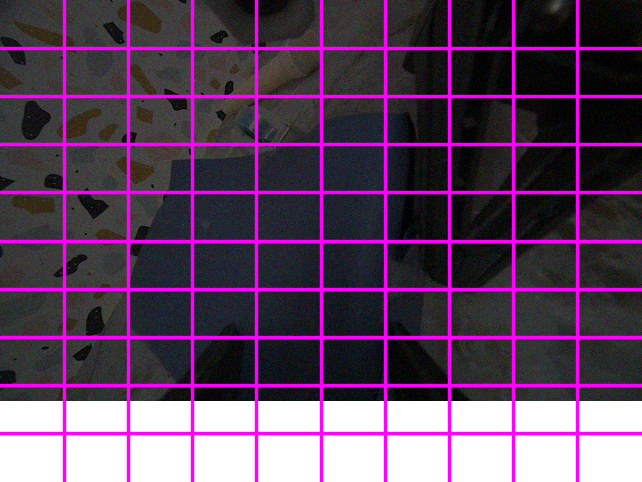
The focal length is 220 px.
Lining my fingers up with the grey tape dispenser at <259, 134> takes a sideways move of 59 mm left.
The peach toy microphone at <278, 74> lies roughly 351 mm from the fingertips.
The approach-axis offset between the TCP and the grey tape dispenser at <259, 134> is 195 mm.
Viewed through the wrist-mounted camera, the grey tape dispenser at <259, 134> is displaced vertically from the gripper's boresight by 48 mm up.
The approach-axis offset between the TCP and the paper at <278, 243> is 27 mm.
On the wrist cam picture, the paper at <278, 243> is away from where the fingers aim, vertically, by 28 mm up.
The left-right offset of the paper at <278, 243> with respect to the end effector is 17 mm left.
